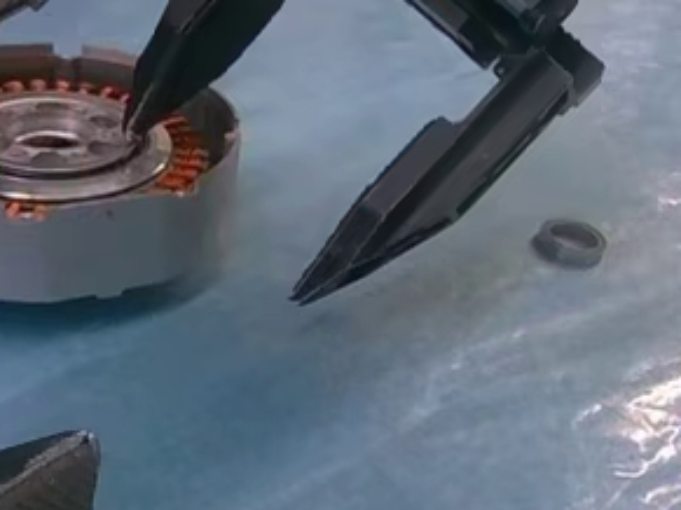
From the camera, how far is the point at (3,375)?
200 millimeters
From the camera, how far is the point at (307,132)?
326 millimeters
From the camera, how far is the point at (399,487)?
186 millimeters
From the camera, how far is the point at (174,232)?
213 millimeters
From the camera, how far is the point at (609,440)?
208 millimeters
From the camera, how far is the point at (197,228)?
219 millimeters
